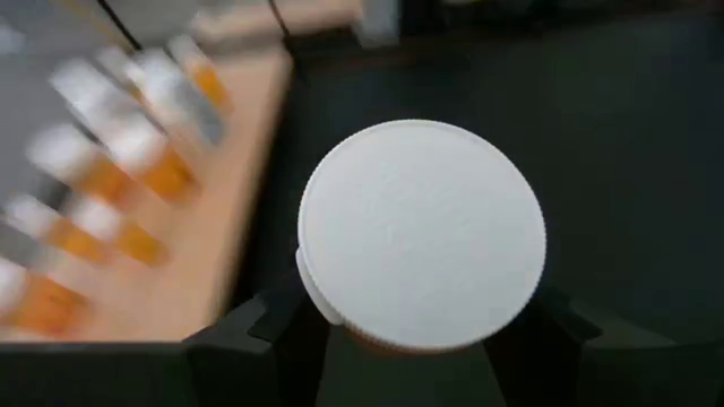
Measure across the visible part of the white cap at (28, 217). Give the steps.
True size ~ 2.6 cm
Endpoints: (20, 230), (39, 202)
Apparent size = sqrt((39 - 20)**2 + (230 - 202)**2) = 34 px
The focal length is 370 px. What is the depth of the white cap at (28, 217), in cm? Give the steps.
Depth = focal length * true size / apparent size = 370 * 2.6 / 34 = 28.3 cm
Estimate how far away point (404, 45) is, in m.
0.480
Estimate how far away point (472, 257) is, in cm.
6.2
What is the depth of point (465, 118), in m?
0.391
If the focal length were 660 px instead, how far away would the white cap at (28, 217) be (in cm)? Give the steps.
Depth = focal length * true size / apparent size = 660 * 2.6 / 34 = 50.5 cm
